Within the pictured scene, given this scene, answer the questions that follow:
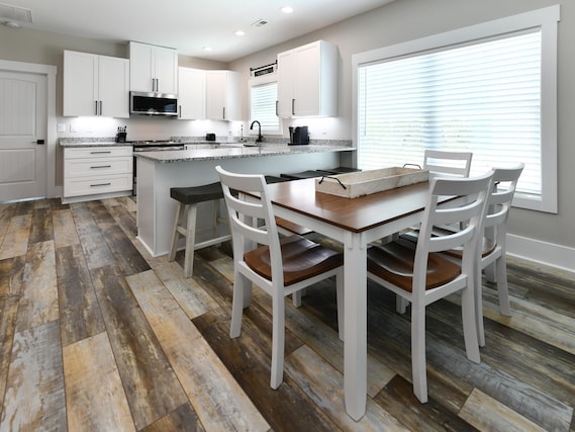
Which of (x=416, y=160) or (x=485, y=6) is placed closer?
(x=485, y=6)

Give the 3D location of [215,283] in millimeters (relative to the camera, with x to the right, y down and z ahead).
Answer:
(-517, 491, 2404)

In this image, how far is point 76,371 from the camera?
1.50m

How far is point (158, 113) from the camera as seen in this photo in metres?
5.72

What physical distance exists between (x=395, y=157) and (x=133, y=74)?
441 centimetres

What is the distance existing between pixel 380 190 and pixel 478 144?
6.29ft

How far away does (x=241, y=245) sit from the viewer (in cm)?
164

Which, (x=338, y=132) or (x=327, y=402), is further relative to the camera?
(x=338, y=132)

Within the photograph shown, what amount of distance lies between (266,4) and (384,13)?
1366 mm

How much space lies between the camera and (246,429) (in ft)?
3.91

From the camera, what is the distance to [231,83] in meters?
6.30

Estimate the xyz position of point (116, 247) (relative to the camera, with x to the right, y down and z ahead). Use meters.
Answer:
(-1.60, 0.29, 3.14)

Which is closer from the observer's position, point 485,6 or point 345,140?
point 485,6

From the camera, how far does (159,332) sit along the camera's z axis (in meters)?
1.81

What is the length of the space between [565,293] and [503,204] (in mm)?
1013

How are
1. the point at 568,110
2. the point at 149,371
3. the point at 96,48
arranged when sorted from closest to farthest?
1. the point at 149,371
2. the point at 568,110
3. the point at 96,48

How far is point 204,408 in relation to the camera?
50.9 inches

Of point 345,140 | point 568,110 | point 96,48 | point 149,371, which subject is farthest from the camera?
point 96,48

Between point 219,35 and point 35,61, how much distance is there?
2.72 m

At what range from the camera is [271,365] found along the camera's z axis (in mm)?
1503

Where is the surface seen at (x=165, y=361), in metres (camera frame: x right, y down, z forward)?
(-0.57, 0.68, 1.57)

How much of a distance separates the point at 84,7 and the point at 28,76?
5.77 ft

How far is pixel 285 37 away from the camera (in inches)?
197
